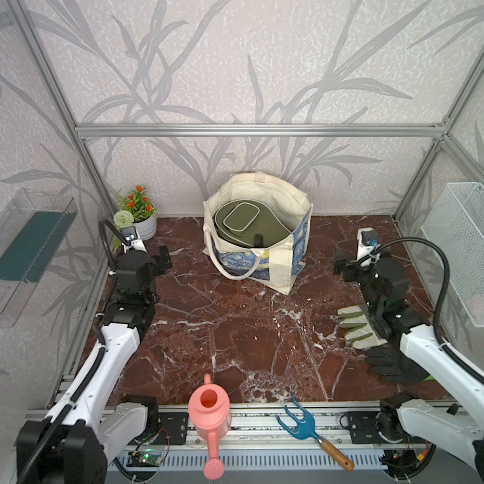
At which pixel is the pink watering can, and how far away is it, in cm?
(210, 415), 66.9 cm
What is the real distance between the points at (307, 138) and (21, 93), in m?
0.826
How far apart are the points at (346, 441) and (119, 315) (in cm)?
63.7
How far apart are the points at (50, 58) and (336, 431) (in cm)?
125.0
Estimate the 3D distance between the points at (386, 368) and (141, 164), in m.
1.033
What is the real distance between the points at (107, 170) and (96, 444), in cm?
92.4
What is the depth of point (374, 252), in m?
0.654
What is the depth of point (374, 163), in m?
1.092
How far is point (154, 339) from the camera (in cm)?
90.6
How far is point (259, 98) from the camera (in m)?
0.908
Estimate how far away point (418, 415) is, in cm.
59.0
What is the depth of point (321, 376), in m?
0.836
